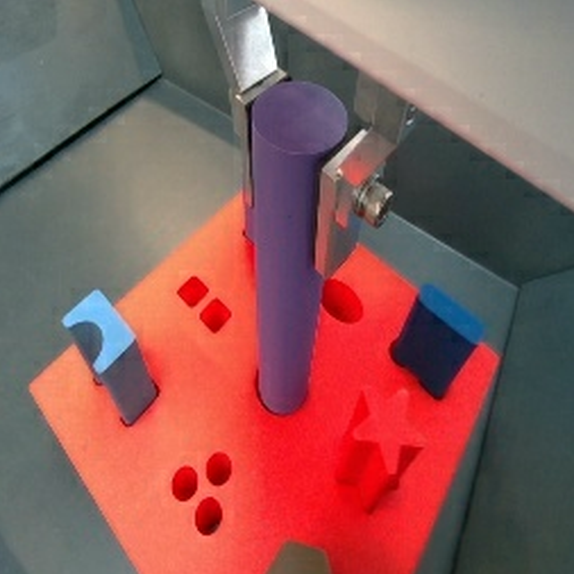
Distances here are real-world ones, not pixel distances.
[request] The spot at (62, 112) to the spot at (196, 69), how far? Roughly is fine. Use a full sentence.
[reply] The 3D distance between the spot at (62, 112) and the spot at (196, 69) comes to 7 inches.
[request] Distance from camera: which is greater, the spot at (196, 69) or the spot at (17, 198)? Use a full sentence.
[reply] Of the spot at (196, 69) and the spot at (17, 198), the one farther from the camera is the spot at (196, 69).
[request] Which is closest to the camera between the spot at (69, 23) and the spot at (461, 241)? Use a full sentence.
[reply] In this photo, of the spot at (69, 23) and the spot at (461, 241), the one closer to the camera is the spot at (461, 241).
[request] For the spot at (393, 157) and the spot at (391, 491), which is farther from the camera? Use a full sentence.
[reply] Of the pair the spot at (393, 157) and the spot at (391, 491), the one farther out is the spot at (393, 157).
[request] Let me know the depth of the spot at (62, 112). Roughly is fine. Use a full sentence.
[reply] The spot at (62, 112) lies at roughly 16 inches from the camera.
